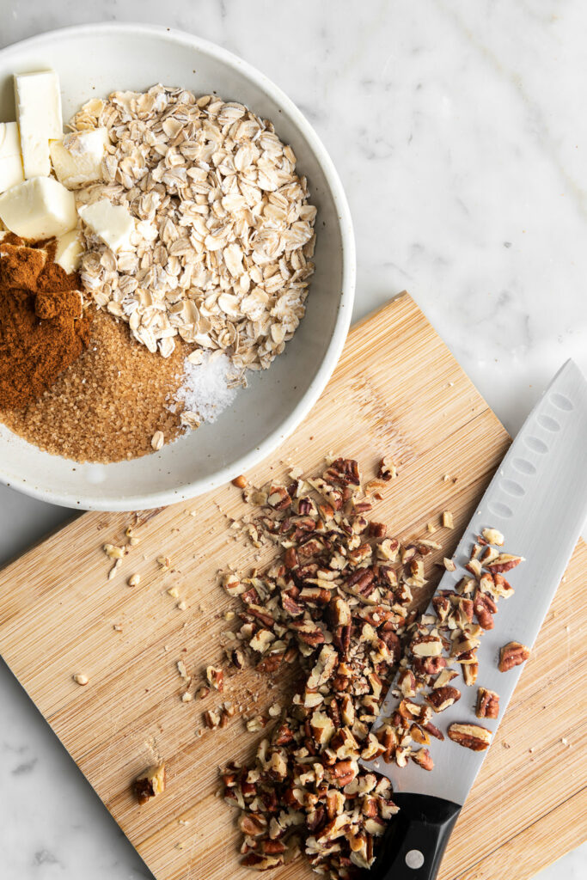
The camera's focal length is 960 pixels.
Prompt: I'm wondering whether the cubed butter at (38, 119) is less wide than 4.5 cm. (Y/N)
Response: Y

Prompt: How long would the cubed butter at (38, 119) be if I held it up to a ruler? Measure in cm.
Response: 4.4 cm

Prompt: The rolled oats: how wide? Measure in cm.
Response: 10.4 cm

